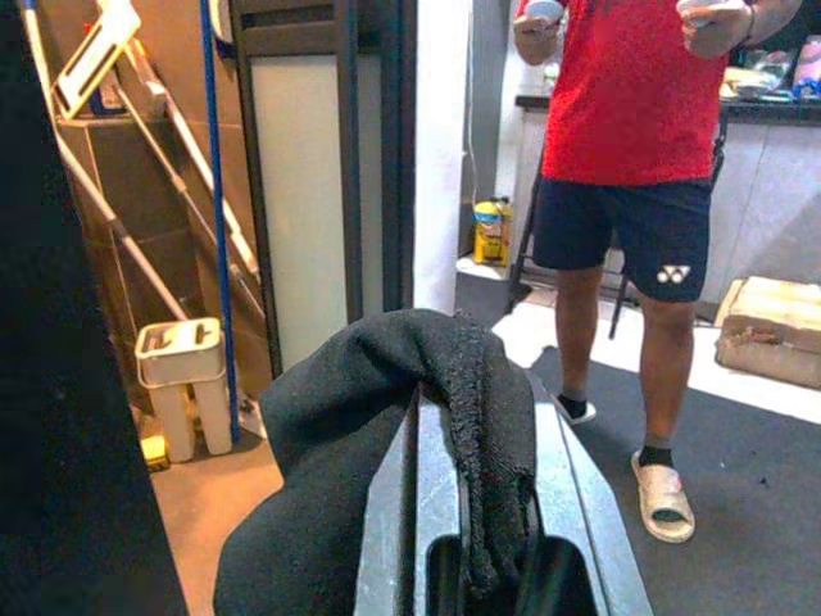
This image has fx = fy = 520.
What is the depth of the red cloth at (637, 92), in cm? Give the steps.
Actual span: about 29.7 cm
Edge pixels: (557, 82), (718, 103)
Span in pixels = sqrt((718 - 557)^2 + (103 - 82)^2) = 162 px
Depth = focal length * actual span / span in pixels = 520 * 29.7 / 162 = 95.3 cm
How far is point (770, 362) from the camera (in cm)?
149.9
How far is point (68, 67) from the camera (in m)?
1.17
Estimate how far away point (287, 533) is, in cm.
9.9
